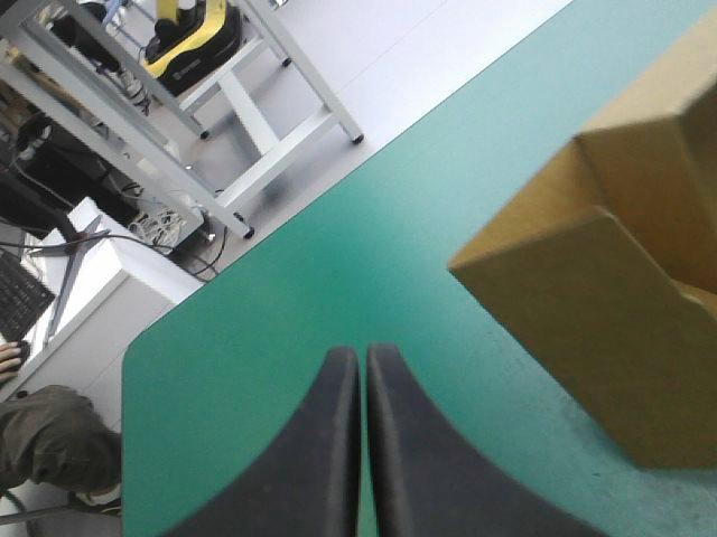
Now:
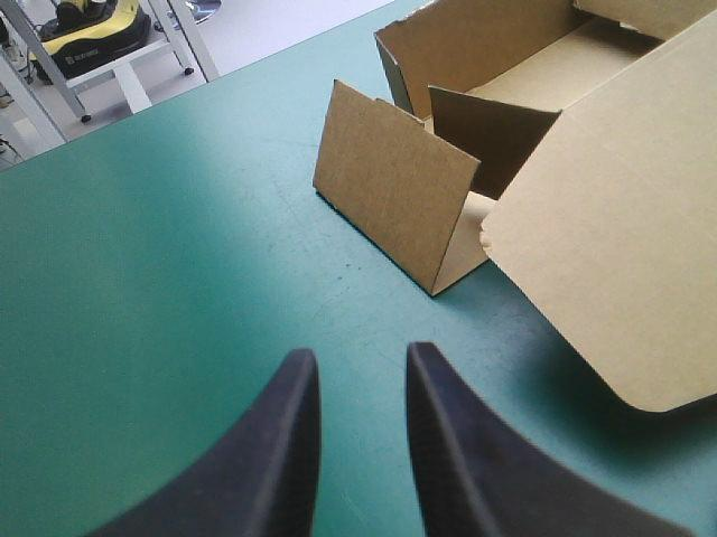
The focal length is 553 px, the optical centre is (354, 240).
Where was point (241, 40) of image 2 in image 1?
[331, 17]
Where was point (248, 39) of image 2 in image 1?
[337, 14]
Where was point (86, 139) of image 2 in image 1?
[226, 273]
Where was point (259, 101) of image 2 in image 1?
[393, 212]
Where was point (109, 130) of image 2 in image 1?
[245, 260]
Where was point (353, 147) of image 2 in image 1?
hidden
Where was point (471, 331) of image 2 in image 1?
out of view
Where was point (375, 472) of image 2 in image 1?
out of view
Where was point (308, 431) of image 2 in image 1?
on the gripper
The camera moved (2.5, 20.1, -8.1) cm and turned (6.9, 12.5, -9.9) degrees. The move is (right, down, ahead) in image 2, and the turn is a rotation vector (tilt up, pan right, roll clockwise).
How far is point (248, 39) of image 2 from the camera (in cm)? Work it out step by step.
Match in image 1: (337, 14)
Lens distortion: small
With the camera's turn undone = (337, 14) rotated by (-6.9, -12.5, 9.9) degrees = (251, 74)
Disparity in y = 74 - 39 = 35 px
Pixels from centre = 74 - 240 = -166 px
Depth = (focal length · move down - pixels from centre · move ahead) / disparity = (553 · 20.1 - (-166) · (-8.1)) / 35 = (11115.3 - 1344.6) / 35 = 9770.7 / 35 = 279.2 cm
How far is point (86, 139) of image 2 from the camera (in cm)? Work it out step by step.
Match in image 1: (226, 273)
Lens distortion: small
With the camera's turn undone = (226, 273) rotated by (-6.9, -12.5, 9.9) degrees = (77, 310)
Disparity in y = 310 - 139 = 171 px
Pixels from centre = 310 - 240 = 70 px
Depth = (focal length · move down - pixels from centre · move ahead) / disparity = (553 · 20.1 - 70 · (-8.1)) / 171 = (11115.3 - (-567)) / 171 = 11682.3 / 171 = 68.3 cm
